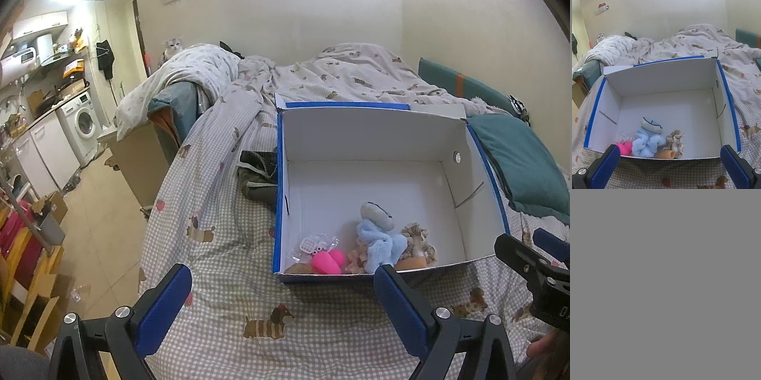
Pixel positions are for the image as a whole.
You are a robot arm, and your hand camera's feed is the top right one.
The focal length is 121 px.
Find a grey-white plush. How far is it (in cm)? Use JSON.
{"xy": [651, 125], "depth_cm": 30.1}
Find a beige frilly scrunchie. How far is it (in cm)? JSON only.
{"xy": [675, 140], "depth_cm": 28.8}
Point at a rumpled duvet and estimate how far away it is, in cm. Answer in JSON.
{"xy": [672, 42], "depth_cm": 106.5}
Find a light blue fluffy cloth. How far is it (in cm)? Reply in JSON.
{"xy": [647, 142], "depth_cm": 27.7}
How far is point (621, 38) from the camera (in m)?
1.01
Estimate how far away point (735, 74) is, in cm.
53.6
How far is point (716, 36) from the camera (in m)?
1.04
